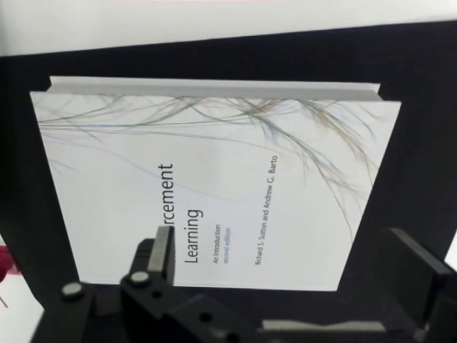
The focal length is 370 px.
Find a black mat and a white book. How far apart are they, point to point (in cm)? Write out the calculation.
Black mat: pixel (434, 162), depth ~ 30.0 cm
White book: pixel (217, 189), depth ~ 27.8 cm
Difference in the image plane ~ 17.8 cm
Depth difference = 30.0 - 27.8 = 2.2 cm
Total distance = sqrt(difference in the image plane**2 + depth difference**2) = sqrt(17.8**2 + 2.2**2) = 17.9 cm
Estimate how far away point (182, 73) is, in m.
0.268
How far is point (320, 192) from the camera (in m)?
0.277
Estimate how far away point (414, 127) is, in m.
0.284
